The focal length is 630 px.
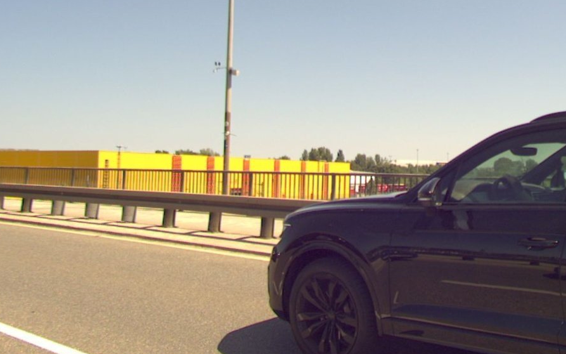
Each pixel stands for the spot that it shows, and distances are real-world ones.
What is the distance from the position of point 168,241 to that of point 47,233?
10.3ft

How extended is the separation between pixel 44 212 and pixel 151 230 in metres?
5.60

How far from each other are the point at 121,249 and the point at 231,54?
6789 mm

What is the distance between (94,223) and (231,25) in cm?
561

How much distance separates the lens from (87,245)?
35.5 ft

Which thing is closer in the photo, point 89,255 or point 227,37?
point 89,255

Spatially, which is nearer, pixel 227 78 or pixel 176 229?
pixel 176 229

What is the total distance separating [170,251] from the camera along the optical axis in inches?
399

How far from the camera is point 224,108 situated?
1560cm

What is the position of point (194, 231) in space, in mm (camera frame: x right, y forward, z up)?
(-1509, 11694, -934)

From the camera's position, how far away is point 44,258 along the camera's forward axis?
9637 millimetres

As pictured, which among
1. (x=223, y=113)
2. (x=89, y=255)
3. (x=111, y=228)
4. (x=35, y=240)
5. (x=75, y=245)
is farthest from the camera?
(x=223, y=113)

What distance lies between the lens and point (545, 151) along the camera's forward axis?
134 inches

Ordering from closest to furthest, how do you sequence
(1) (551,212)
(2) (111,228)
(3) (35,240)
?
(1) (551,212)
(3) (35,240)
(2) (111,228)

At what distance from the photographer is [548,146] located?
11.0 ft

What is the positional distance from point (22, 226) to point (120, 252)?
4.92 m

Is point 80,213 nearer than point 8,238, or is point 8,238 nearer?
point 8,238

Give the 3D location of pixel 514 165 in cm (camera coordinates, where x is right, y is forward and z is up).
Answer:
(131, 343, 6)

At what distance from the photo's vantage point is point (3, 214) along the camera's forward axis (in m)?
16.0

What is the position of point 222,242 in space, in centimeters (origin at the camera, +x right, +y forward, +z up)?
(-90, 1032, -98)

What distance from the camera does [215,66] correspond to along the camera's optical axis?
16.0 metres

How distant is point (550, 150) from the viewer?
10.9ft

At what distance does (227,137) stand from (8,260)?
22.8ft
